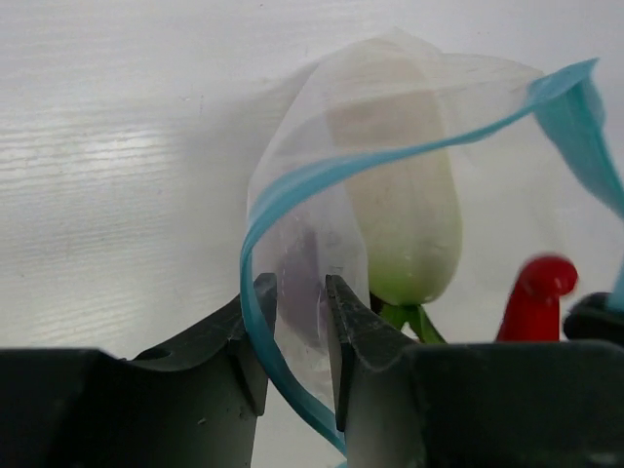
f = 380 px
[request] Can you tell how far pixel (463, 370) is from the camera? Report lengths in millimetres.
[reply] approx. 33mm
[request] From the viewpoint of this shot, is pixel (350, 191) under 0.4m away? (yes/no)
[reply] yes
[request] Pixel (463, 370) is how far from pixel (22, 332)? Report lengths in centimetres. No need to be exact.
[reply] approx. 26cm
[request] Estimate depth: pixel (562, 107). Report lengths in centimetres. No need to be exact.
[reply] approx. 28cm
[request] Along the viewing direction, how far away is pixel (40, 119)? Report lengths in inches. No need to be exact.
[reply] approx. 8in
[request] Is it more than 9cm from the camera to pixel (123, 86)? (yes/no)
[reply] yes
